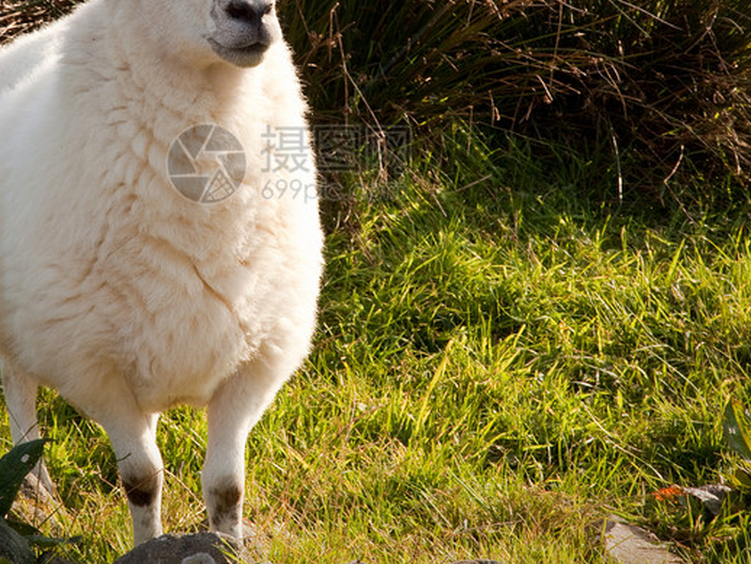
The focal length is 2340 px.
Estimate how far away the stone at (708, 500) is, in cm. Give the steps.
Edges: (681, 488), (730, 488)
Real size ≈ 13.9 cm
Apparent size = 730 - 681 = 49 px
Distance = focal length · real size / apparent size = 2340 · 13.9 / 49 = 663.8 cm
